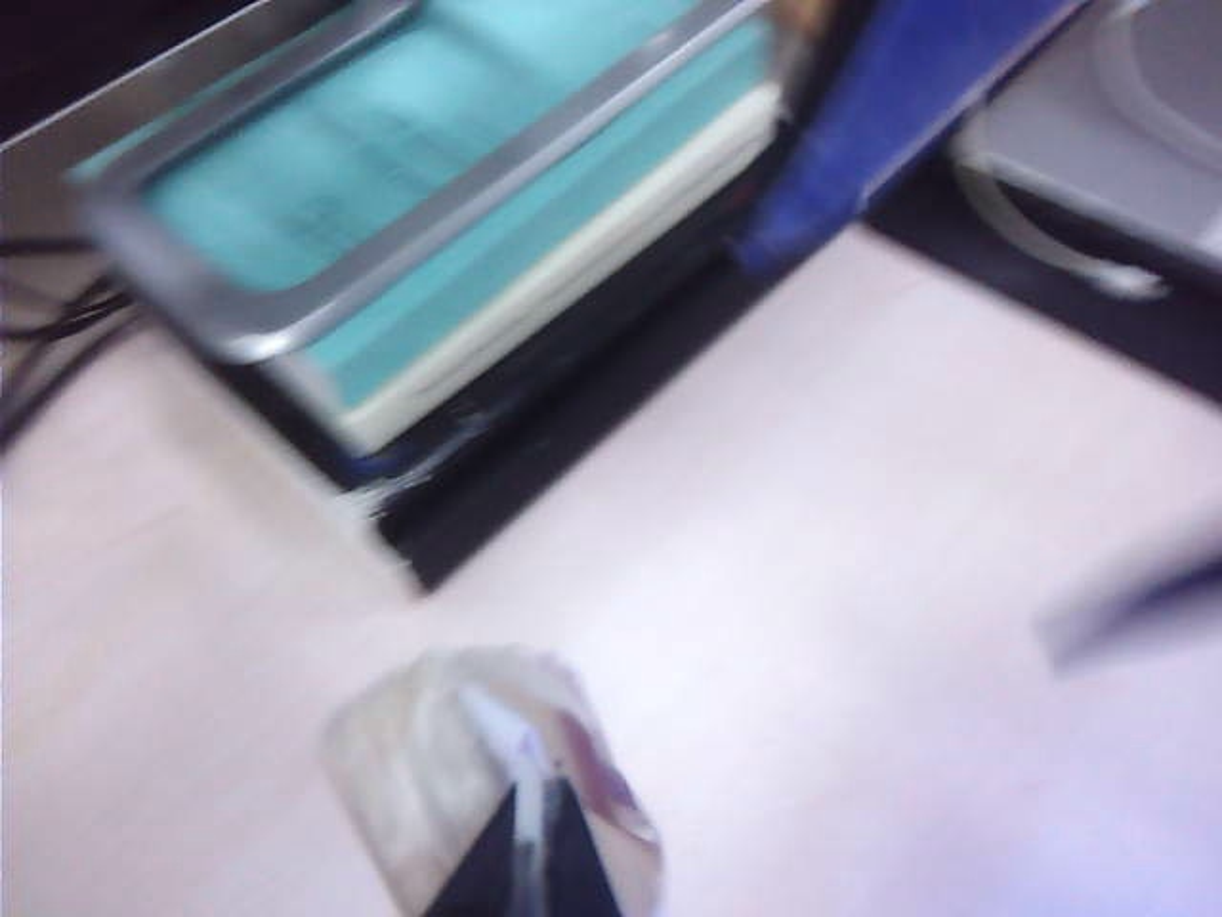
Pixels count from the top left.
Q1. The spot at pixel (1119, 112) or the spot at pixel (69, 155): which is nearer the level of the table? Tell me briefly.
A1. The one that's lower is the spot at pixel (1119, 112).

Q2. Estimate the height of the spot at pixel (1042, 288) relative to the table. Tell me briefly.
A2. The spot at pixel (1042, 288) is 0 centimeters above the table.

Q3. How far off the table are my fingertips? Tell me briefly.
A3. The fingertips are 22 centimeters off the table.

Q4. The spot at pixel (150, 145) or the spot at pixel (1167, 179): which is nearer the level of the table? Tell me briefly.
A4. The one that's lower is the spot at pixel (1167, 179).

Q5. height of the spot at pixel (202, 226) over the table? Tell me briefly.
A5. Measured up from the table, the spot at pixel (202, 226) is at 10 centimeters.

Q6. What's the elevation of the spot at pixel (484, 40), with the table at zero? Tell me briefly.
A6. The spot at pixel (484, 40) is 10 centimeters above the table.

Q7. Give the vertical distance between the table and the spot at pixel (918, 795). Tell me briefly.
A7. Measured up from the table, the spot at pixel (918, 795) is at 0 centimeters.

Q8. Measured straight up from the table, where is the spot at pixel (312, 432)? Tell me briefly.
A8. Measured up from the table, the spot at pixel (312, 432) is at 5 centimeters.

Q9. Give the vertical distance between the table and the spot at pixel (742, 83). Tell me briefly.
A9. The spot at pixel (742, 83) is 8 centimeters above the table.

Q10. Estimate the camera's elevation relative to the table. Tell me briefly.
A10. The camera is 32 centimeters above the table.

